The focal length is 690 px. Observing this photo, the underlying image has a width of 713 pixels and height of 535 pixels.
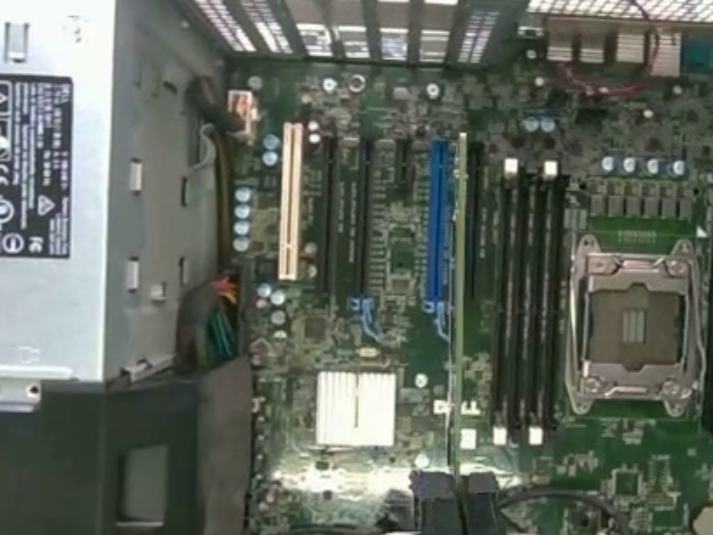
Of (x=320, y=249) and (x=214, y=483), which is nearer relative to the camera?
(x=214, y=483)

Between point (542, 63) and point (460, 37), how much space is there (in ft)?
0.237

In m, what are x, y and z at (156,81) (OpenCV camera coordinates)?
(-0.082, -0.077, 0.296)

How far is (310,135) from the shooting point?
1.282ft

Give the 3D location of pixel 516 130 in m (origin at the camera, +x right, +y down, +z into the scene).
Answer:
(0.091, -0.078, 0.387)

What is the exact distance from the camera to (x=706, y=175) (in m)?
0.378

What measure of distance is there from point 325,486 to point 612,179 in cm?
24.0

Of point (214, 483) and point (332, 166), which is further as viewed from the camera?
point (332, 166)

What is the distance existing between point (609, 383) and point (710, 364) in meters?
0.061

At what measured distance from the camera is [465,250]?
1.260ft

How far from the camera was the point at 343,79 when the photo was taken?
0.393 meters

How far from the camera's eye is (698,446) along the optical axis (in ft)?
1.247

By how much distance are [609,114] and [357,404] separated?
0.218m

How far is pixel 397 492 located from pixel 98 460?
190mm

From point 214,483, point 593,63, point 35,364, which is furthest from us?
point 593,63

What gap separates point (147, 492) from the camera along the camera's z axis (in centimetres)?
26.9

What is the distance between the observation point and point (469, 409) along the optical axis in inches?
15.32

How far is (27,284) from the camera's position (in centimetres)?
25.5

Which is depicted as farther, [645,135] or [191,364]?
[645,135]

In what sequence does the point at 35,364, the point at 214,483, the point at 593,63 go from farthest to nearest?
the point at 593,63, the point at 214,483, the point at 35,364

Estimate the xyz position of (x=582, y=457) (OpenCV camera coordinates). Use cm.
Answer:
(13.1, 11.0, 38.5)

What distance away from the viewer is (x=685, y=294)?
37.5 centimetres

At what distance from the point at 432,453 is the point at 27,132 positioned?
0.260 m
